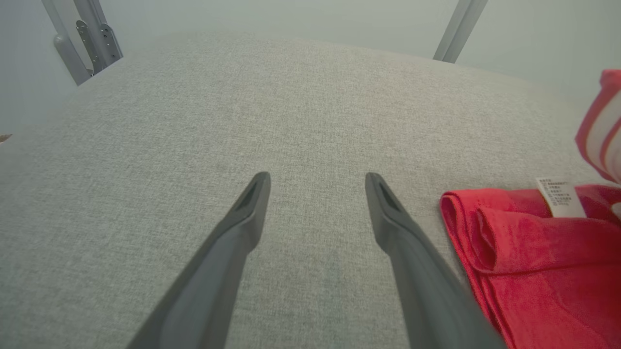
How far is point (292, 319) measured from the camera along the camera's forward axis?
4.81 inches

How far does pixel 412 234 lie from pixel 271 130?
15.8 cm

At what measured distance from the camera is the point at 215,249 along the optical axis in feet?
0.22

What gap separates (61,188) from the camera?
0.15 m

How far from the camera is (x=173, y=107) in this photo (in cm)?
21.8

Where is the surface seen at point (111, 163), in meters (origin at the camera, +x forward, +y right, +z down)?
(0.168, -0.148, -0.001)

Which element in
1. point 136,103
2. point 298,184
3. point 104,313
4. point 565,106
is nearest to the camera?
point 104,313

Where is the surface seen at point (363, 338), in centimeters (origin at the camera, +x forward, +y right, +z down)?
(12.1, 2.7, 9.2)

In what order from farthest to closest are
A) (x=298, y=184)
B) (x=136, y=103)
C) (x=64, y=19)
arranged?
1. (x=64, y=19)
2. (x=136, y=103)
3. (x=298, y=184)

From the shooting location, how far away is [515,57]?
2.188 feet

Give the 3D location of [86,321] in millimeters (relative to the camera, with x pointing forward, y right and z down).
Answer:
(109, -113, 79)

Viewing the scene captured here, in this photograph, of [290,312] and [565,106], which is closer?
[290,312]

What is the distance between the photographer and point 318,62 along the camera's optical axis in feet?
1.03

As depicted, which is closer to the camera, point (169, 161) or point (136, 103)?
point (169, 161)

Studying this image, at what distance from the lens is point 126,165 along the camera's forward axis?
168 mm

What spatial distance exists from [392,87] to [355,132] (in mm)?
107

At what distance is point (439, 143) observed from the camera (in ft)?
0.72

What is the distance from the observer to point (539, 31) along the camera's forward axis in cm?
61.3

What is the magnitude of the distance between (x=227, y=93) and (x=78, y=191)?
0.14 m

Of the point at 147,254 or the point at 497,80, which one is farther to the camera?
the point at 497,80

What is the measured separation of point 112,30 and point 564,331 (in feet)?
3.49

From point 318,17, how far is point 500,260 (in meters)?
0.69

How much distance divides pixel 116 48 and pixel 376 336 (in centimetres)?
98.6
